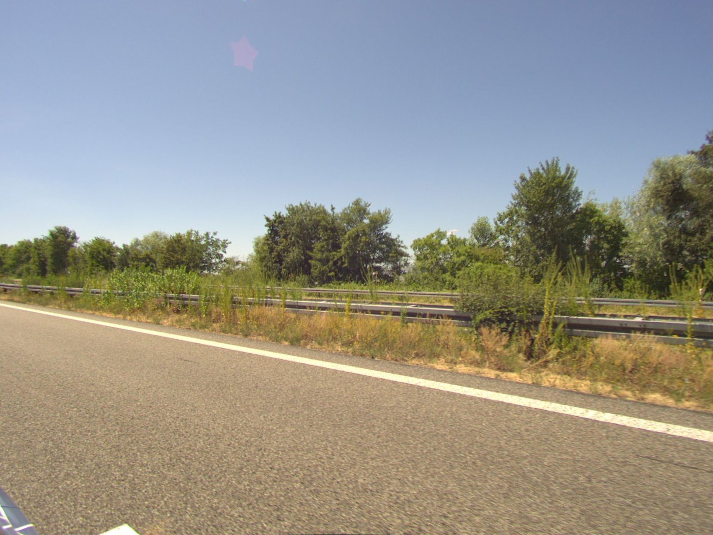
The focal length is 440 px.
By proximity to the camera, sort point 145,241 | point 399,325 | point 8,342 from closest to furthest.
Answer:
1. point 399,325
2. point 8,342
3. point 145,241

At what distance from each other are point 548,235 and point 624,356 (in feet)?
78.9

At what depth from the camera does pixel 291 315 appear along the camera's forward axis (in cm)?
1046

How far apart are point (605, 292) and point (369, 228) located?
2077 cm

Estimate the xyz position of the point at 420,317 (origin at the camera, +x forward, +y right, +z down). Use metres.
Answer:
(8.54, 1.21, 0.93)

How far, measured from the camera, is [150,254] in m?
68.7

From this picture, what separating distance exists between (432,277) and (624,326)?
29.0 meters

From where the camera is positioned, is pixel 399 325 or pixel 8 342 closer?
pixel 399 325

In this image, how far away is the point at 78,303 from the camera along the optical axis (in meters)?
18.1

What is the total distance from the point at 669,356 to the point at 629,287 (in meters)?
26.2

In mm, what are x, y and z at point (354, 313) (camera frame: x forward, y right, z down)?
(9461, -50, 949)

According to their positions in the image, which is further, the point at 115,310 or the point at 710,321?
the point at 115,310

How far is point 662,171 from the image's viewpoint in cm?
2465

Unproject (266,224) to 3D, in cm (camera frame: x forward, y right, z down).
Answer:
(4633, -952, -433)

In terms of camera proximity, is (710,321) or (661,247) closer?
(710,321)

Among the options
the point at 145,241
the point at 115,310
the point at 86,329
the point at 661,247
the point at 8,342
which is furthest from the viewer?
the point at 145,241

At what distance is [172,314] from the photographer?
13.8 meters

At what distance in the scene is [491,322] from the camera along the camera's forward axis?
25.0ft

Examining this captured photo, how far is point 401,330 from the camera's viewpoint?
8.90 meters

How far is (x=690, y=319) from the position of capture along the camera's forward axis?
632cm

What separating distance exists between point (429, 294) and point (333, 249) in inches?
551

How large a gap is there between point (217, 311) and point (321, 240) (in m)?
29.4

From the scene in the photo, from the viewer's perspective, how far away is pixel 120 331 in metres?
11.1
